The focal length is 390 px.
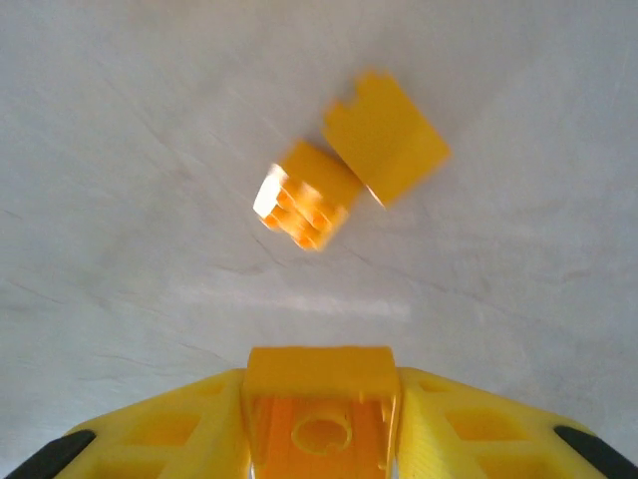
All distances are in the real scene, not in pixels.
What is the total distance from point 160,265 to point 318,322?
0.269ft

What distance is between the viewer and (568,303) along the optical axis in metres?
0.169

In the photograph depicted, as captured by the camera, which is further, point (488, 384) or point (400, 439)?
point (488, 384)

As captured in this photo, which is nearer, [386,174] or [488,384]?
[386,174]

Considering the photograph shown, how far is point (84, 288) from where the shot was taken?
0.203m

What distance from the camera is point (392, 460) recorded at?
0.087 meters

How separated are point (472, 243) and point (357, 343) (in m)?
0.071

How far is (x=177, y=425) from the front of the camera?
71mm

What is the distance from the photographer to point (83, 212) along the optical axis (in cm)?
18.8

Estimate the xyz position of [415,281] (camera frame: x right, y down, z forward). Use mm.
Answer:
(45, 18, 176)

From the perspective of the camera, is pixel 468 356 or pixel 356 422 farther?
pixel 468 356

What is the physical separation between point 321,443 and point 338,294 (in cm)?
9.6

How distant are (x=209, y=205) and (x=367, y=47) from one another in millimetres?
93

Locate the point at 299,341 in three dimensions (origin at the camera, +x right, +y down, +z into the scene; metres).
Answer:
(-0.007, 0.050, 0.195)

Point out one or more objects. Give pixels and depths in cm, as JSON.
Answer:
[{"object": "yellow-orange lego", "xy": [319, 397], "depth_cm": 8.8}]

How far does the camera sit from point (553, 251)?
0.532 feet

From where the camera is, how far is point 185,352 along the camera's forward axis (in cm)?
20.8

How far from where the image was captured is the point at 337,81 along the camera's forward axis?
0.497 ft
